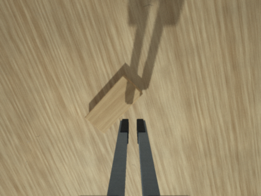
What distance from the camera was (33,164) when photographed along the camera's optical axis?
7.75 inches

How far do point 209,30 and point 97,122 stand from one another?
16.2cm

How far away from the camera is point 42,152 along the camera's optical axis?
192 mm

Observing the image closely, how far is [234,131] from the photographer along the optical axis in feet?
0.573

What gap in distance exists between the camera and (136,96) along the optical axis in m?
0.153

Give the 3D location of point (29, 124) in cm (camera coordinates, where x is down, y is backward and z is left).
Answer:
(3.6, -18.3, 13.4)

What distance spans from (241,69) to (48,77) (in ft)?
0.750

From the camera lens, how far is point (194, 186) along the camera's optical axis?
196 mm

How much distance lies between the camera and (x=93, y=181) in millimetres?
200

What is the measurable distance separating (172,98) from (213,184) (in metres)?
0.141

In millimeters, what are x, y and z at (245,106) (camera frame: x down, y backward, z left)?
(11, -167, -140)

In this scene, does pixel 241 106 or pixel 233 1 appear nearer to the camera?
pixel 233 1

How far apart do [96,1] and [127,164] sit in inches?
8.01

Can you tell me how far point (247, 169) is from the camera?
186mm

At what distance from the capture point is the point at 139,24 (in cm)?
15.1
